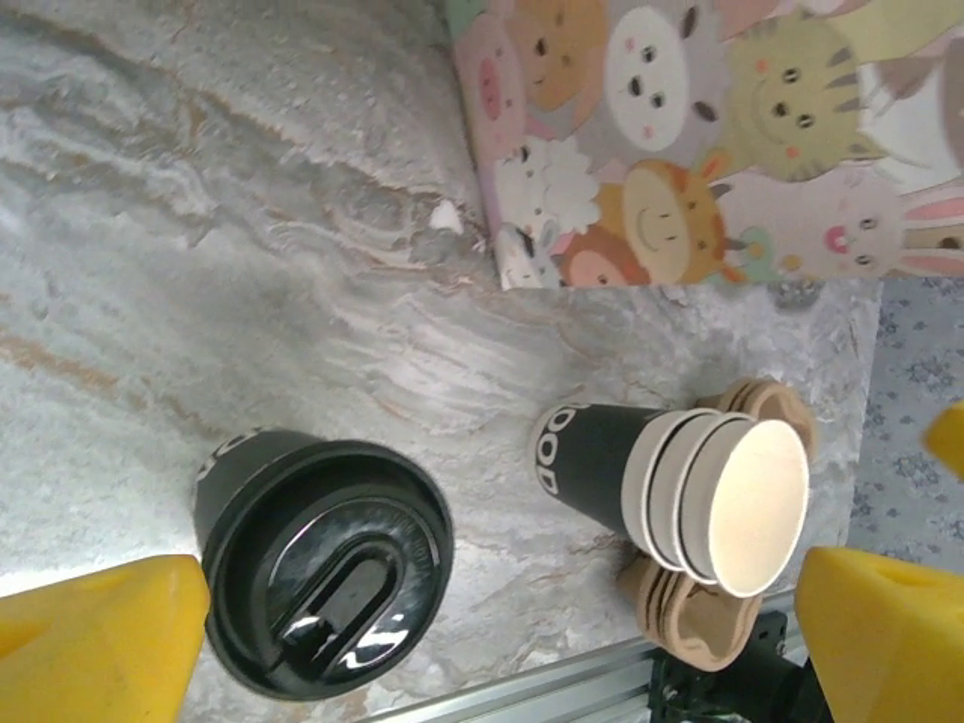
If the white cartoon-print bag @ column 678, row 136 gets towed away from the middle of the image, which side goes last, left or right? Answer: Left
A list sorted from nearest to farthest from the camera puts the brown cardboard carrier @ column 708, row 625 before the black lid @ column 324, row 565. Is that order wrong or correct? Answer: Wrong
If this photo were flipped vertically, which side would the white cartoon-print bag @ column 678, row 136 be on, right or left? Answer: Right
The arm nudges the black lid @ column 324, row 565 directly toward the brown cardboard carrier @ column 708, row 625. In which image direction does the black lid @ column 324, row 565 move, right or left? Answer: Right
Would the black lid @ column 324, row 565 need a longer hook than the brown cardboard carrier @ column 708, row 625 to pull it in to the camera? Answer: No
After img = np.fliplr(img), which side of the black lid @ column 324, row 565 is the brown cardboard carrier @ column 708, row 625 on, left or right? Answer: Left
